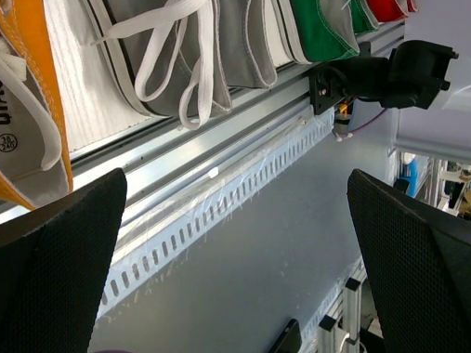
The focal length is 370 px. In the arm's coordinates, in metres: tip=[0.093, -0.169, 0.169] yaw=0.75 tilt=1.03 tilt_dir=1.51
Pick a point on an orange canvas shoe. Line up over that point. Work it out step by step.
Orange canvas shoe: pixel (6, 149)
Where the gripper would land: (56, 121)
Gap right in the picture ≈ -0.039 m
Gap up in the picture ≈ -0.006 m
Picture right, in the arm's axes = (cos(yaw), sin(yaw)) = (cos(0.75), sin(0.75)) = (0.732, 0.682)
Picture up, in the arm's axes = (-sin(yaw), cos(yaw)) = (-0.682, 0.732)
Move = gap right · picture right + gap up · picture up = -0.039 · (0.732, 0.682) + (-0.006) · (-0.682, 0.732) = (-0.024, -0.031) m
Target = tip + move = (0.093, -0.169) + (-0.024, -0.031) = (0.069, -0.200) m
Distance to move = √((-0.024)² + (-0.031)²) = 0.039 m
Lined up before moving (within 0.02 m)? 0.039 ≥ 0.02, so no
